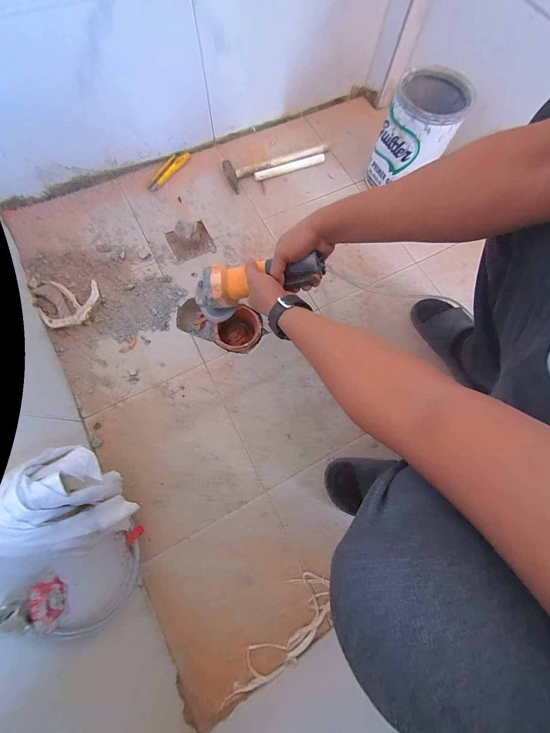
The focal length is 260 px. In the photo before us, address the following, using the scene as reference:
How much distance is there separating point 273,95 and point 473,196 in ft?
2.829

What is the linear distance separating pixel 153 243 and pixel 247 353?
1.314 feet

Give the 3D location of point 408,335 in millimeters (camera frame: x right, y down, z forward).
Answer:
(321, -74, 636)

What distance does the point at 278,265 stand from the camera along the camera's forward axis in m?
0.418

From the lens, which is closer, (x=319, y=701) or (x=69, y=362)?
(x=319, y=701)

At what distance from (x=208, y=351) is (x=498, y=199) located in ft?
1.717

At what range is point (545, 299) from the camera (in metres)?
0.308

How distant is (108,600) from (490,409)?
0.522m

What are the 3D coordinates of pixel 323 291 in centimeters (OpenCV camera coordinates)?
(11.9, -18.4, 64.3)

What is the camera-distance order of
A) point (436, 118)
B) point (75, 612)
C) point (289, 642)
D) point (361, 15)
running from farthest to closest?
1. point (361, 15)
2. point (436, 118)
3. point (289, 642)
4. point (75, 612)

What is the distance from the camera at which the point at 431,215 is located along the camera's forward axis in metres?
0.314

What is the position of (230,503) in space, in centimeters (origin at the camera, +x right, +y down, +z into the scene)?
(-8.6, 26.6, 51.3)

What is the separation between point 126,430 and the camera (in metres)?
0.541

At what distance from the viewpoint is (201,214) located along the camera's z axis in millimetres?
719

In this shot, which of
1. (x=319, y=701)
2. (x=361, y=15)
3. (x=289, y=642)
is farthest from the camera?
(x=361, y=15)

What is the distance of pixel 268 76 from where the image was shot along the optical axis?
755 millimetres

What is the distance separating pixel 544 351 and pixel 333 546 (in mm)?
454

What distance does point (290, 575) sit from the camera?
1.593ft

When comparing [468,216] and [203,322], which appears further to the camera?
[203,322]

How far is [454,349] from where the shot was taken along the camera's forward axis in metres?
0.605

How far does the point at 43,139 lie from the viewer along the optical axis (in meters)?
0.636

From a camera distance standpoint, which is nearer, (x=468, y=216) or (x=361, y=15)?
(x=468, y=216)

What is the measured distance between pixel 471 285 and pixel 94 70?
3.397 ft
